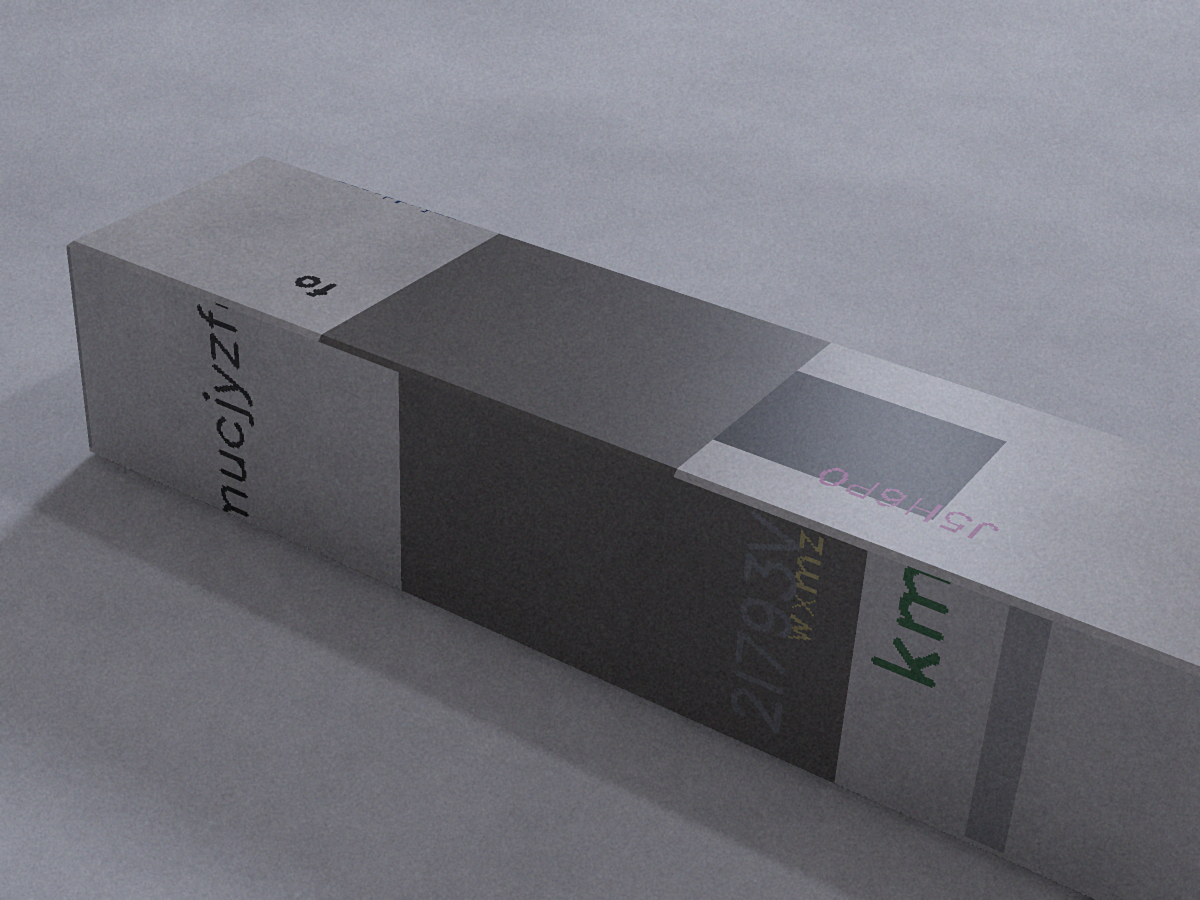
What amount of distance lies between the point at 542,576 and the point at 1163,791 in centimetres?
8.6

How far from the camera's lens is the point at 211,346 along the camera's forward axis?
0.274 meters

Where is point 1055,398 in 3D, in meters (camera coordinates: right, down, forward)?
(0.080, -0.009, 0.333)

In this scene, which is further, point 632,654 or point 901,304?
point 901,304

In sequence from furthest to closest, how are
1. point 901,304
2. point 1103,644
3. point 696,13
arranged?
point 696,13 > point 901,304 > point 1103,644

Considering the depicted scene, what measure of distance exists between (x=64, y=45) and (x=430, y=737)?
276 millimetres

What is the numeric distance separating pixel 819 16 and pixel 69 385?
0.852 feet

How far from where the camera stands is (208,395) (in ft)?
0.917

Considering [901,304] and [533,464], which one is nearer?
[533,464]

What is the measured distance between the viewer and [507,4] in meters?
0.503

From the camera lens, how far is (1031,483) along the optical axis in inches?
9.30

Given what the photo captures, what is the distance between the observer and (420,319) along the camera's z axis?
266 millimetres

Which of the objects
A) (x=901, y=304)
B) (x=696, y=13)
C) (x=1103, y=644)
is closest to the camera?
(x=1103, y=644)

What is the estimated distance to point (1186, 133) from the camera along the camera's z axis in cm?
44.4

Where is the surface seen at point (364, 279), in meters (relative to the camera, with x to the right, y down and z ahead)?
(-0.035, -0.025, 0.276)

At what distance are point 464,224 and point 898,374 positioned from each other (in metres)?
0.076

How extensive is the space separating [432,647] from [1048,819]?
8.8 centimetres

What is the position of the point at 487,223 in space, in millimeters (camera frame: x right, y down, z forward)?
(-23, -46, 384)

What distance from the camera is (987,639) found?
0.219 m

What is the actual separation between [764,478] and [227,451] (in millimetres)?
90

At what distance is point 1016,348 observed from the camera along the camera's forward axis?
348 mm

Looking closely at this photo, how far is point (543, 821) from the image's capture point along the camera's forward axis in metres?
0.235

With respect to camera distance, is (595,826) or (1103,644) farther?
(595,826)
